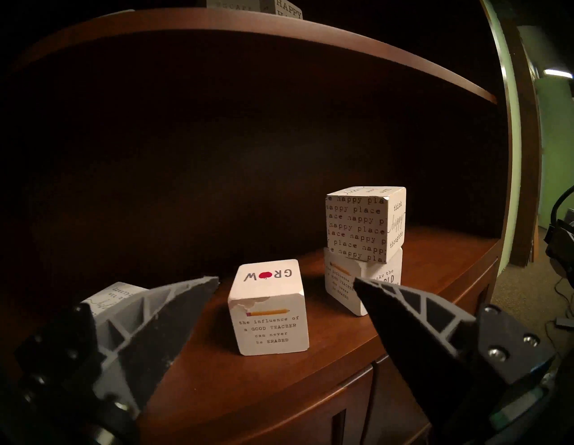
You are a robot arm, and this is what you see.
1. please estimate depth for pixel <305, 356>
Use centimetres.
Approx. 21.6 centimeters
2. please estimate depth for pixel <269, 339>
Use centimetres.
Approx. 21.9 centimeters
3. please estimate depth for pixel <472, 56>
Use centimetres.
Approx. 35.7 centimeters
